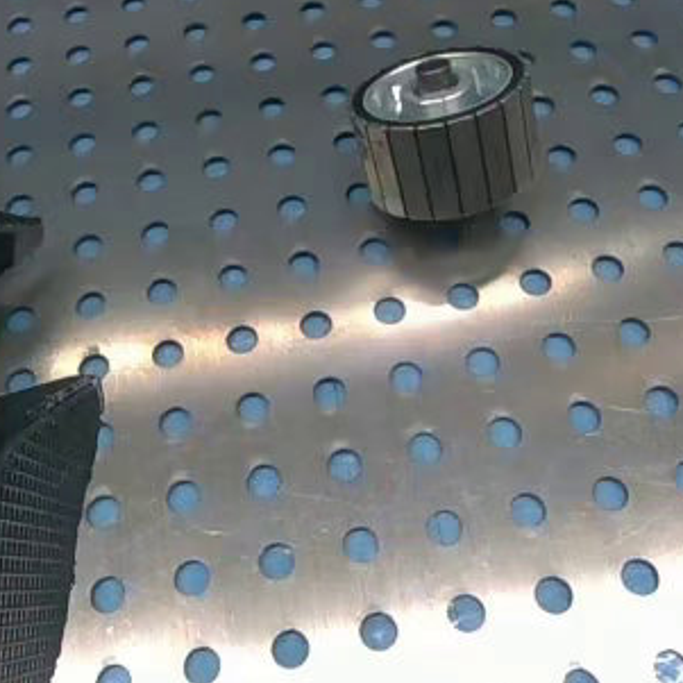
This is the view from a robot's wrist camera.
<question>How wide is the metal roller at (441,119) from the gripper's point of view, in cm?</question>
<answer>4.0 centimetres.</answer>
